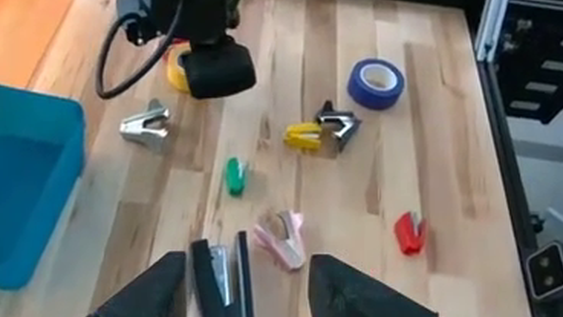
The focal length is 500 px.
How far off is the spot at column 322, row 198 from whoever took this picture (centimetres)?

I'd say 53.3 centimetres.

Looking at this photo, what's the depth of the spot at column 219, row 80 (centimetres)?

It's roughly 46.3 centimetres from the lens.

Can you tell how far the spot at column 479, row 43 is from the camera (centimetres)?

Somewhere near 72.4 centimetres.

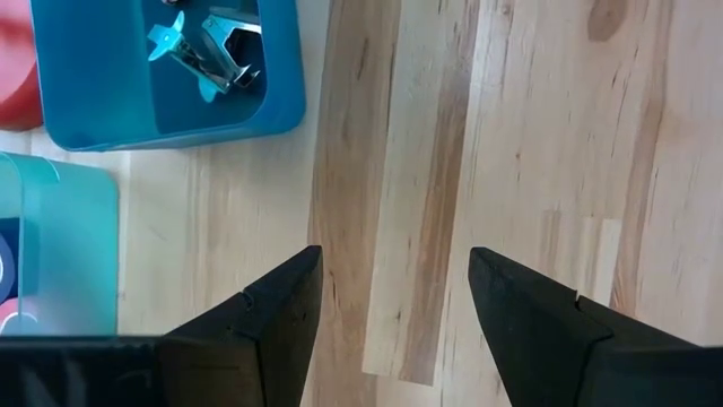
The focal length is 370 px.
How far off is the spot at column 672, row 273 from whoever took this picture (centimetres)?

I'd say 19.2 centimetres.

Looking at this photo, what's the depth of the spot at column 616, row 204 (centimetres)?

It's roughly 19.6 centimetres from the lens.

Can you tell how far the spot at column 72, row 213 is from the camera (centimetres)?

Somewhere near 22.1 centimetres.

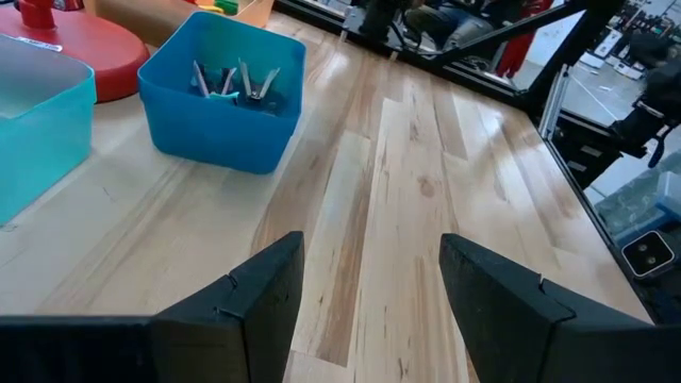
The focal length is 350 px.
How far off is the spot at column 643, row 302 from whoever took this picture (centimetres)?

I'd say 37.1 centimetres.

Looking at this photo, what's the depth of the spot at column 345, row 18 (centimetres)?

It's roughly 71.3 centimetres from the lens.

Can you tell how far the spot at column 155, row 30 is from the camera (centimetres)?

Somewhere near 41.2 centimetres.

